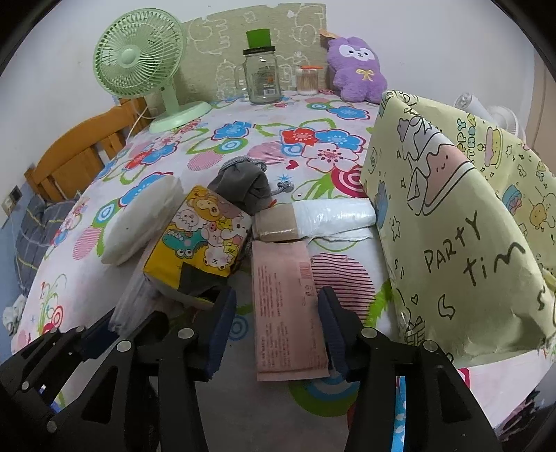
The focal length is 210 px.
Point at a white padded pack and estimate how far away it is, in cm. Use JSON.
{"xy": [330, 219], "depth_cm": 15.2}
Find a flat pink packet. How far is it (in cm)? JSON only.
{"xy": [287, 306], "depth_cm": 11.8}
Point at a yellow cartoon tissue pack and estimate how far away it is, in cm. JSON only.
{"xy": [200, 240], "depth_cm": 12.7}
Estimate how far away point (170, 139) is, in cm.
35.4
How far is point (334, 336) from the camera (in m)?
0.082
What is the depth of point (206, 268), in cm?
12.2
